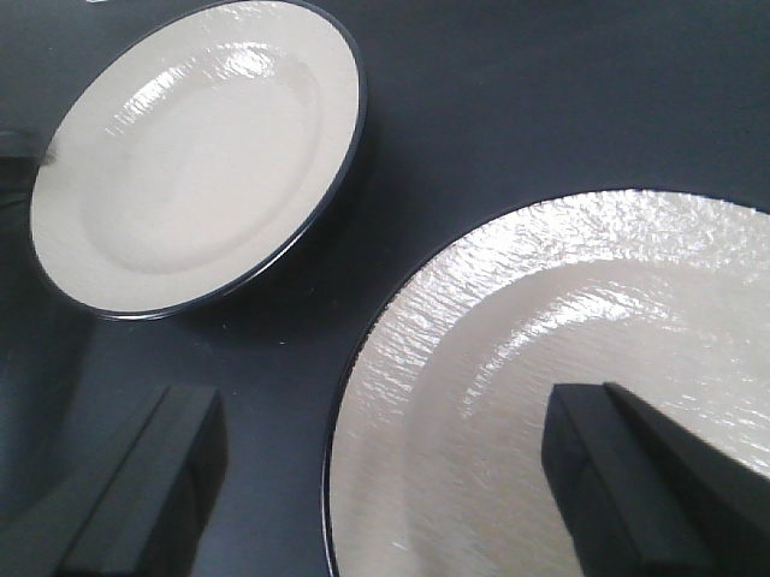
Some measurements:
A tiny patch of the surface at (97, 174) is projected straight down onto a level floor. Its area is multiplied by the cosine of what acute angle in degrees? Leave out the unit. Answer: 23
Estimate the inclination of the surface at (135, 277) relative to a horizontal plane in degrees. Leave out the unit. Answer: 18
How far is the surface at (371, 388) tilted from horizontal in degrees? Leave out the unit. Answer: 15
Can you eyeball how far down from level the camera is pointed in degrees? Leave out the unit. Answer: 60
